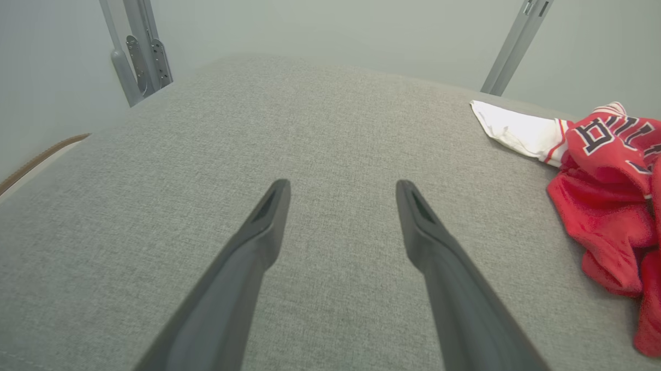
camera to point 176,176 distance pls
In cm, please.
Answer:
20.6 centimetres.
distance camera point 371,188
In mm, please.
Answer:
216 millimetres.
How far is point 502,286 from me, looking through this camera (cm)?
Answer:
17.3 centimetres.
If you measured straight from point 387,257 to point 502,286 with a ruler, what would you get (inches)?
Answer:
3.0 inches.
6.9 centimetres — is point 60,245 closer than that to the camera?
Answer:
No.
